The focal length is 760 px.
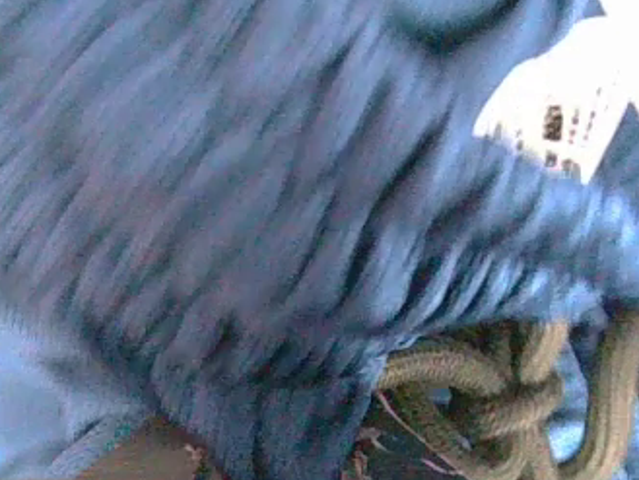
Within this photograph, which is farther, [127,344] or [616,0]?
[616,0]

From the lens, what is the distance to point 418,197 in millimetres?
93

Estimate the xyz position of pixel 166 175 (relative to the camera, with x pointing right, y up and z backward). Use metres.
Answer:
(-0.019, 0.008, -0.095)

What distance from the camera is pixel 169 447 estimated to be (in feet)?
0.29

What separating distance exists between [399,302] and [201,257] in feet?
0.08

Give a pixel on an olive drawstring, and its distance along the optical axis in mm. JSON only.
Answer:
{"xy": [513, 395], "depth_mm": 116}

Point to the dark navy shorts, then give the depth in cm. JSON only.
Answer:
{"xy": [263, 135], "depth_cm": 9.4}

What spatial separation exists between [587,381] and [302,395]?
2.18 inches

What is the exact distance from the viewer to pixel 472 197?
9.4 centimetres

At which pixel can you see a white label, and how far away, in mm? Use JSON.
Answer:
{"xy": [556, 125], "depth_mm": 99}

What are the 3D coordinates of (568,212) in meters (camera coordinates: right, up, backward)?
(0.032, 0.003, -0.098)

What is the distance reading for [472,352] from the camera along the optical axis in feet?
0.37

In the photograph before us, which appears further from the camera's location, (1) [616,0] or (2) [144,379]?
(1) [616,0]

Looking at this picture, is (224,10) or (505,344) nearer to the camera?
(224,10)

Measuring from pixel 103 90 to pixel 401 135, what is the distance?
0.04m

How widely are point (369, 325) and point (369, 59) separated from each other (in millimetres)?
32

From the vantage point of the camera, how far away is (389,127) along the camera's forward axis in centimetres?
9.2

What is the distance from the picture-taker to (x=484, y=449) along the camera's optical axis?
0.377 feet

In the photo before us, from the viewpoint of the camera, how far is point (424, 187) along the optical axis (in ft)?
0.30

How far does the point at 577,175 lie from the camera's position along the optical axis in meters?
0.10
